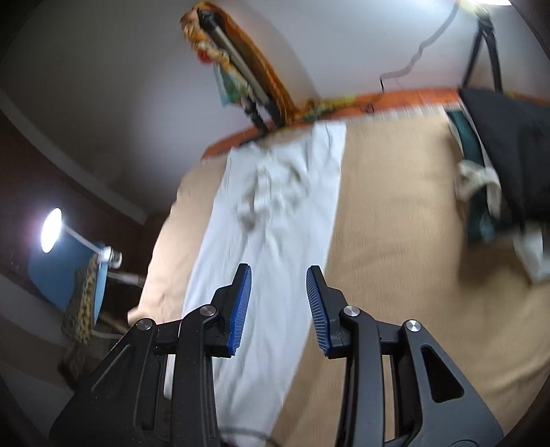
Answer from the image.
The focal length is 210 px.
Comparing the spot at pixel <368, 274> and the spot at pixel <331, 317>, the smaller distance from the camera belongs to the spot at pixel <331, 317>.
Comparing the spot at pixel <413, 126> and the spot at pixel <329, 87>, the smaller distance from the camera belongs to the spot at pixel <413, 126>.
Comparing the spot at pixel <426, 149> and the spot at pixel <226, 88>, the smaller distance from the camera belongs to the spot at pixel <426, 149>.
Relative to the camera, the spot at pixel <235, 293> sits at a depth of 9.3 cm.
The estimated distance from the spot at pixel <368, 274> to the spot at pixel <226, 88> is 40.3 cm.
